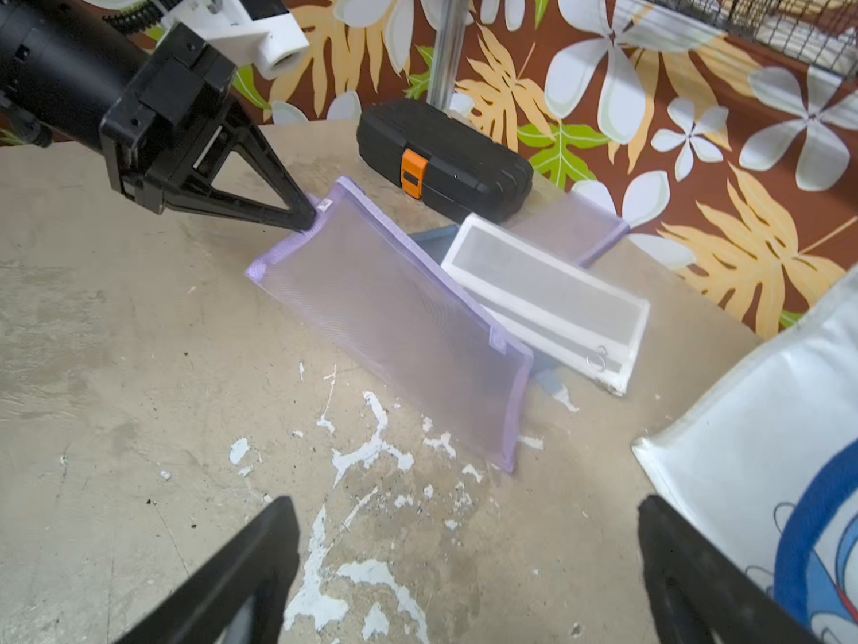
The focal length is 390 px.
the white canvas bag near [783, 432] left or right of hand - Right.
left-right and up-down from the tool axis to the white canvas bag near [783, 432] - 199 millimetres to the right, then 93 millimetres down.
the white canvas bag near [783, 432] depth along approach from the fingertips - 123 millimetres.
